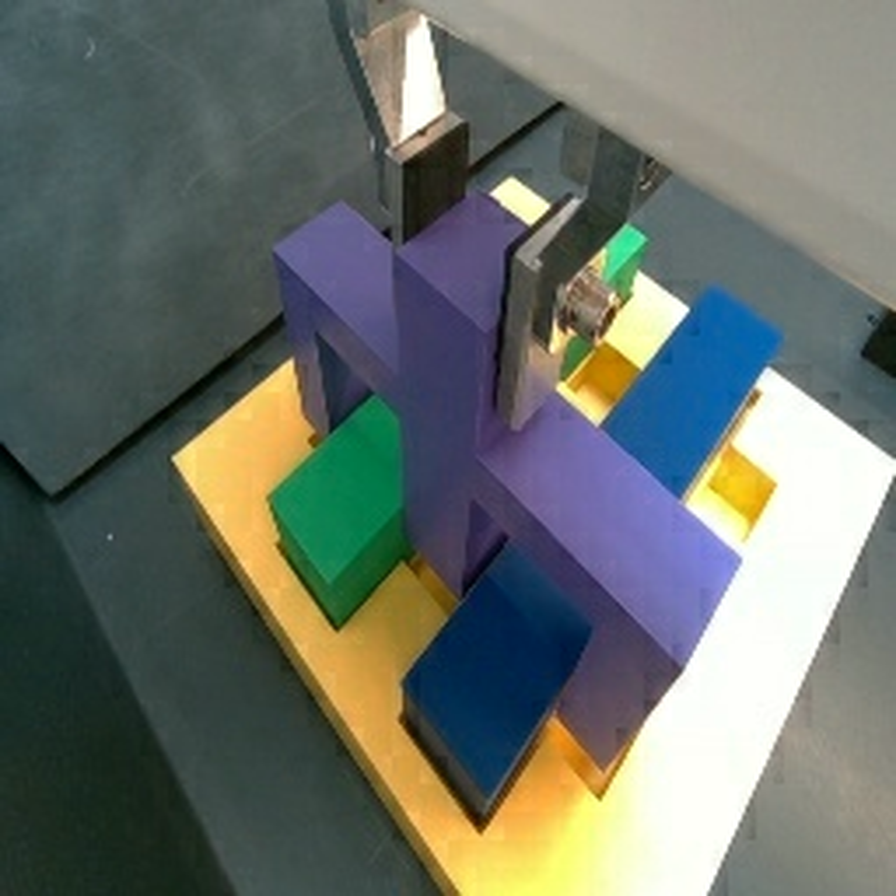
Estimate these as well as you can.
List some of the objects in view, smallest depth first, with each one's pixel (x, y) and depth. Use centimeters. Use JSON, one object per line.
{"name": "blue block", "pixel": [491, 677], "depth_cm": 16.9}
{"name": "yellow board", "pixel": [666, 824], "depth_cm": 17.8}
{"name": "green block", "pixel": [337, 516], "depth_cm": 19.4}
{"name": "blue block", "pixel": [687, 397], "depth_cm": 22.4}
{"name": "green block", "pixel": [624, 253], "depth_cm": 26.5}

